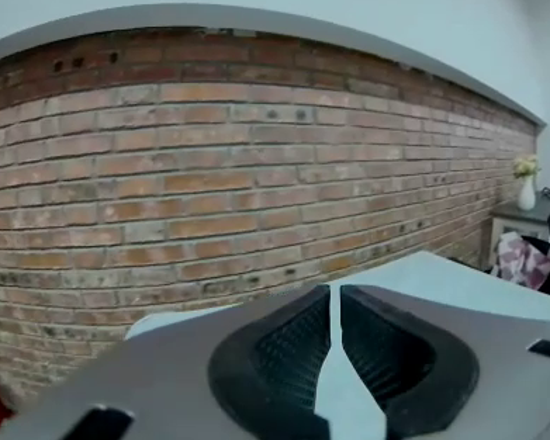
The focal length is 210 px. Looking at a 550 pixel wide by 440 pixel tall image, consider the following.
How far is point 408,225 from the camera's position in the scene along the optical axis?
0.73 m

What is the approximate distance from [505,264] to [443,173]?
0.51 m

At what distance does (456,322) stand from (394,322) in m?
0.02

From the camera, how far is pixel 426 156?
2.245 feet

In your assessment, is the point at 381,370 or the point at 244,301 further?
the point at 244,301

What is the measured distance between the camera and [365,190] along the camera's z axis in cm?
65.4

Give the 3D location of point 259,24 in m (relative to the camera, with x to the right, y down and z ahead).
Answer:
(-0.071, -0.484, 0.414)

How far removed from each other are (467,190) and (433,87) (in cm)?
56.1

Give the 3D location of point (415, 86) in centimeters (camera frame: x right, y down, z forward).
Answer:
(54.0, -53.1, 60.9)

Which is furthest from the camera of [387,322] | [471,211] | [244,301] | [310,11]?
[471,211]

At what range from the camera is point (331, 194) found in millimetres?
634

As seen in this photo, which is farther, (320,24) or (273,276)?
(273,276)

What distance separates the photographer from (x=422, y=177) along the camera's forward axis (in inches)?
27.50

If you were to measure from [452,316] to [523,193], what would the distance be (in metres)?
1.42

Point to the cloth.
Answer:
(528, 263)

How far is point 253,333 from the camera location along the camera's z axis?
75 mm

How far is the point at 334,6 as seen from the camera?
371 mm

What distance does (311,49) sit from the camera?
20.47 inches
